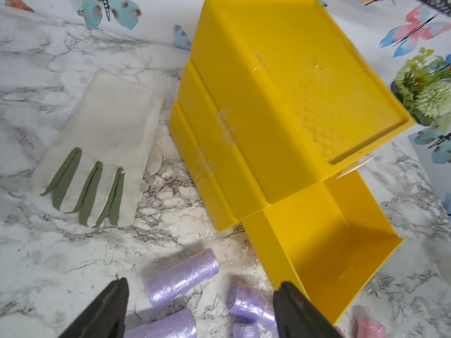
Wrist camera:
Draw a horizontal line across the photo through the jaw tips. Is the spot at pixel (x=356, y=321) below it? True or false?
true

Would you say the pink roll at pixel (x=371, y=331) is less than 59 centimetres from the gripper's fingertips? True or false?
true

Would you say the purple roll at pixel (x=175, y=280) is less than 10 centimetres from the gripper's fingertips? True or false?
false

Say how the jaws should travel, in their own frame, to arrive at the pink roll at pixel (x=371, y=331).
28.0 centimetres to the right / 29.0 centimetres down / 13.6 centimetres forward

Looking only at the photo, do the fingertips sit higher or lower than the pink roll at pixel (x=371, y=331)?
higher

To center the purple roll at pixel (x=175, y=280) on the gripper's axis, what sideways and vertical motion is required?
3.1 centimetres to the left / 16.3 centimetres down

